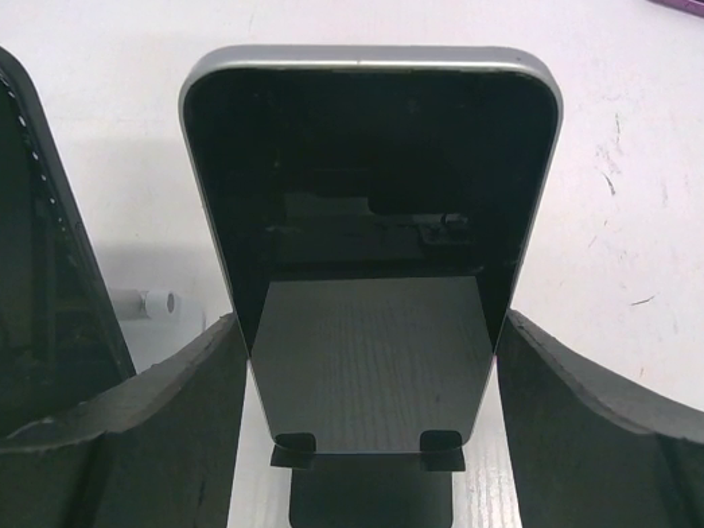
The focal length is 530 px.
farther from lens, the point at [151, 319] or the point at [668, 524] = the point at [151, 319]
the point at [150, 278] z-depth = 0.277 metres
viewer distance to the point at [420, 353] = 0.149 metres
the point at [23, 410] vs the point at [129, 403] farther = the point at [23, 410]
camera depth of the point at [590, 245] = 0.273 metres
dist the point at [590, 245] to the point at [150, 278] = 0.232 metres
